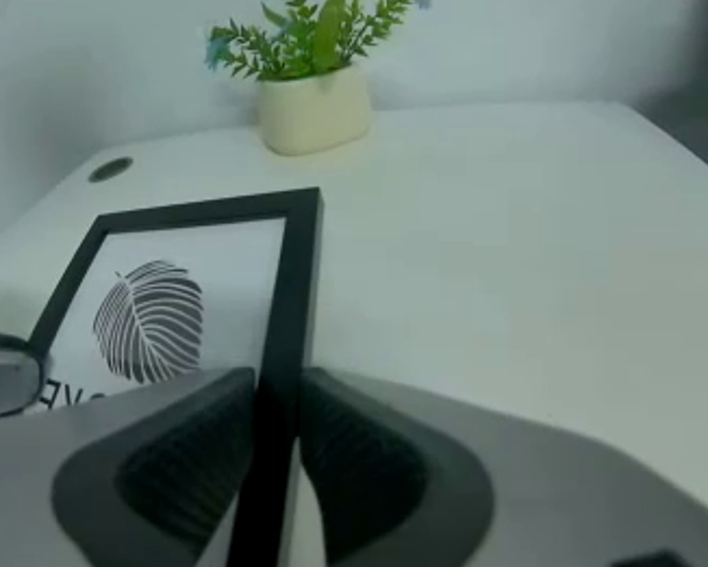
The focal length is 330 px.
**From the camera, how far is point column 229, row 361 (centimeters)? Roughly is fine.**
Looks like 13 centimeters.

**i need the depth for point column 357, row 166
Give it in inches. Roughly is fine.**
Depth: 12 inches.

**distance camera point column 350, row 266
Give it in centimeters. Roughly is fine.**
I'd say 22 centimeters.

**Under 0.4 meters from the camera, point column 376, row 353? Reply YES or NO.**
YES.

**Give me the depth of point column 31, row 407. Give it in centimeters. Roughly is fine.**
I'd estimate 11 centimeters.

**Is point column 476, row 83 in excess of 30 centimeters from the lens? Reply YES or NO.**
YES.

